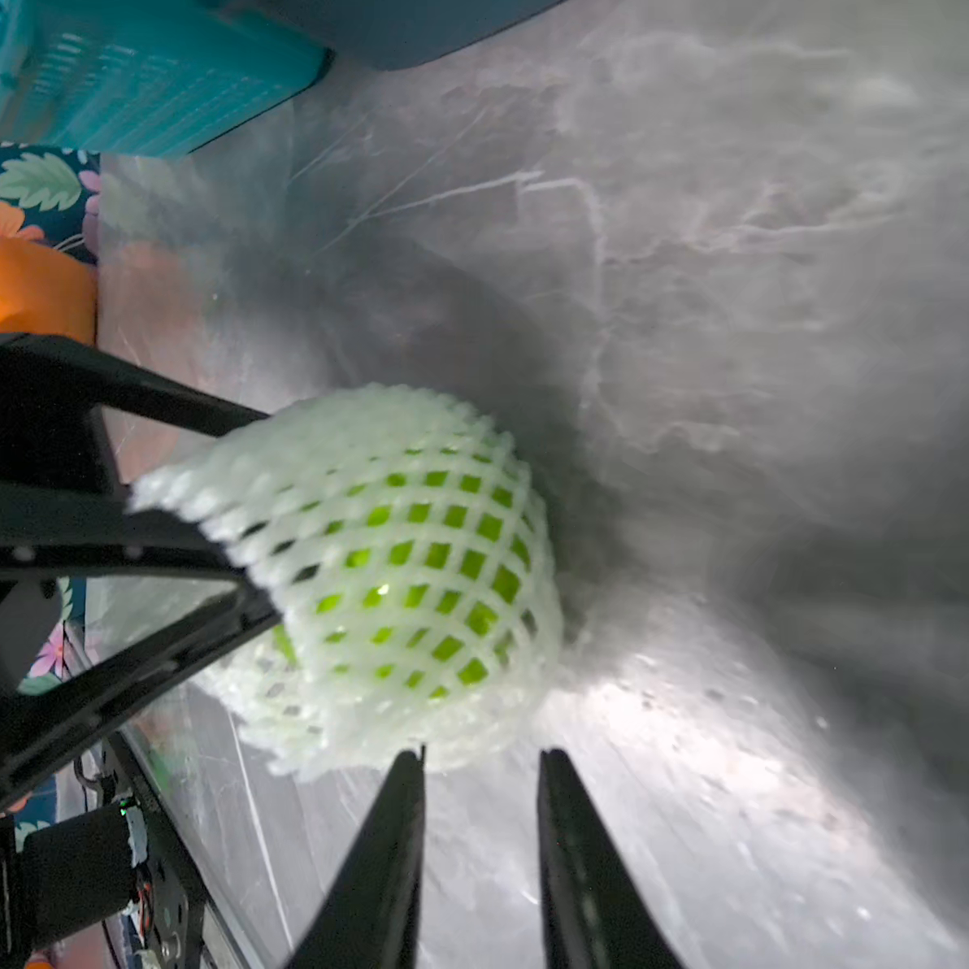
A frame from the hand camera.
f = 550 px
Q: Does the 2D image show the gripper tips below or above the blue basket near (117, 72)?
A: In the 2D image, the gripper tips are below the blue basket near (117, 72).
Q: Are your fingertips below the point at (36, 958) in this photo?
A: No.
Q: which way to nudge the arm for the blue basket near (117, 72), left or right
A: Left for the blue basket near (117, 72).
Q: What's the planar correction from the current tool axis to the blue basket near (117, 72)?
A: Go 138 mm left and 122 mm up.
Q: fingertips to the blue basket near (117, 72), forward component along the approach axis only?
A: Looks like 190 mm.
